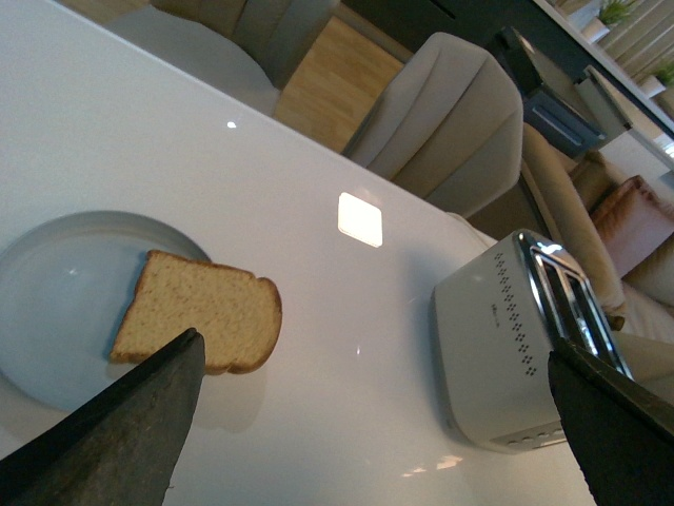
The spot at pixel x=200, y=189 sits 21 inches from the camera.
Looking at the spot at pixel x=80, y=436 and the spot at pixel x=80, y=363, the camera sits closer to the spot at pixel x=80, y=436.
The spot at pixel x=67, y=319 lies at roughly 14 inches from the camera.
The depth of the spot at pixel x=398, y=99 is 42 inches.
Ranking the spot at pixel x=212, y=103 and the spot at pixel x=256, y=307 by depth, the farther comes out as the spot at pixel x=212, y=103.
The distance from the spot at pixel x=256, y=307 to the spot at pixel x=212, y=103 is 15 inches.
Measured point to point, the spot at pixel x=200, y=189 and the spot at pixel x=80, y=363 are 10 inches apart.
